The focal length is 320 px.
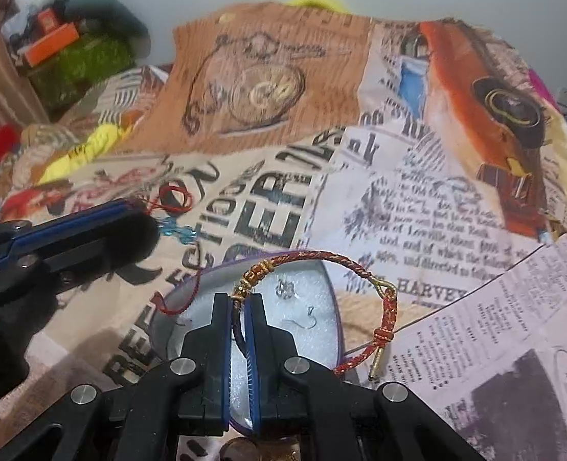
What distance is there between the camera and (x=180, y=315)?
0.512ft

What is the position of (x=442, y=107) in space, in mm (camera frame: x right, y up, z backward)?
(250, 183, -414)

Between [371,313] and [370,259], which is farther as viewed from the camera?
[370,259]

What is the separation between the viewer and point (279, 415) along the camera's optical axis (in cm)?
6.8

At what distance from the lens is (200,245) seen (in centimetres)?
21.8

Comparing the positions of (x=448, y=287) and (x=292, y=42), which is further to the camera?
(x=292, y=42)

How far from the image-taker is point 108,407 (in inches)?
2.41

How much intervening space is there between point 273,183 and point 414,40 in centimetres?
53.7

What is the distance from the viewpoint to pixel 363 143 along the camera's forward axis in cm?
31.9

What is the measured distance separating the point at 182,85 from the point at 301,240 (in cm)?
45.4

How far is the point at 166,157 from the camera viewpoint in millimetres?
443

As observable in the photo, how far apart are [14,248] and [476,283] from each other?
0.242 m

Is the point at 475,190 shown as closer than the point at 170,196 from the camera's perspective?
Yes

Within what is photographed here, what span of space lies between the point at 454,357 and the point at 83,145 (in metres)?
0.644

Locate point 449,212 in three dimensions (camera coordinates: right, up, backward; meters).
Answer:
(0.122, 0.013, -0.209)

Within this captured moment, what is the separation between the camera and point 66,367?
155 mm

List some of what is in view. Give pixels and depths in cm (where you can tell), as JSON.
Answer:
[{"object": "oval case", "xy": [308, 302], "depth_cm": 16.0}, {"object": "bed", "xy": [471, 215], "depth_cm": 20.5}, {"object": "red-and-gold braided bracelet", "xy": [323, 257]}]

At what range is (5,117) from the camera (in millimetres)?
1138
